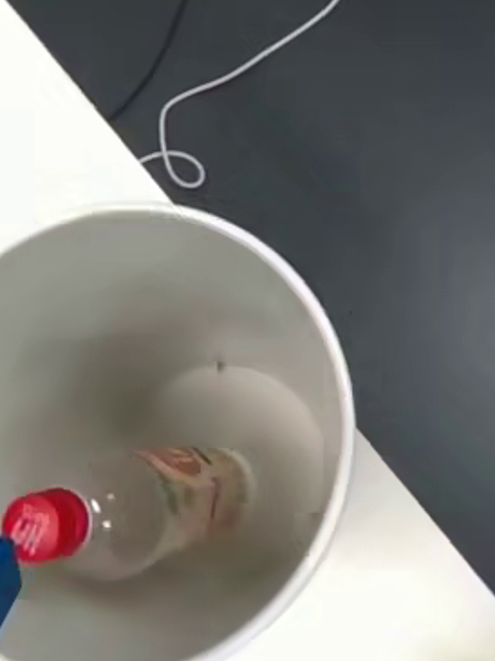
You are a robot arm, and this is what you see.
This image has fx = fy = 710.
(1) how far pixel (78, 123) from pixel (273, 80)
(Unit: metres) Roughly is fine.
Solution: roughly 0.93 metres
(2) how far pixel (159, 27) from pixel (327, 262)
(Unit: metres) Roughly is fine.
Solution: roughly 0.66 metres
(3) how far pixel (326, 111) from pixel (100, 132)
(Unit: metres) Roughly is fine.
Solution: roughly 0.90 metres
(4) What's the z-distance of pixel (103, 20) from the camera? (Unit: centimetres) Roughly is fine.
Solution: roughly 159 centimetres
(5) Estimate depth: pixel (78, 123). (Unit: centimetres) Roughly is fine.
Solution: roughly 65 centimetres
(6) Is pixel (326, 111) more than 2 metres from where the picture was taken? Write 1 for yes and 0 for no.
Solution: 0
